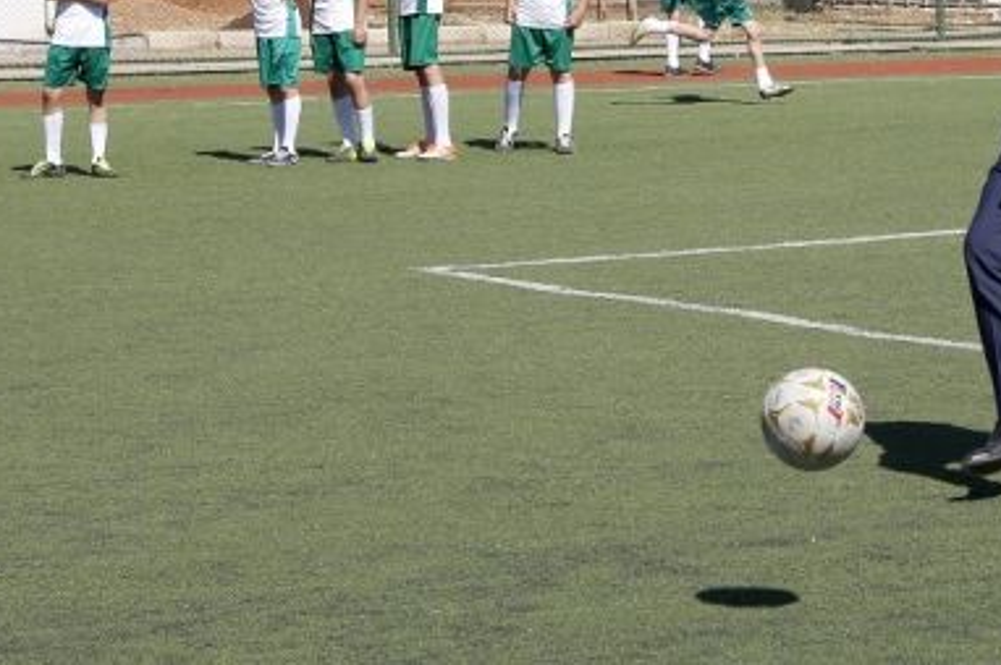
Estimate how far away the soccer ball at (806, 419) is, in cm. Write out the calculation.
Endpoints: (759, 419), (866, 419)
Real size ≈ 29.0 cm
Size in pixels = 866 - 759 = 107 px
Focal length ≈ 2970 px
Distance from the camera = focal length · real size / size in pixels = 2970 · 29.0 / 107 = 805.0 cm
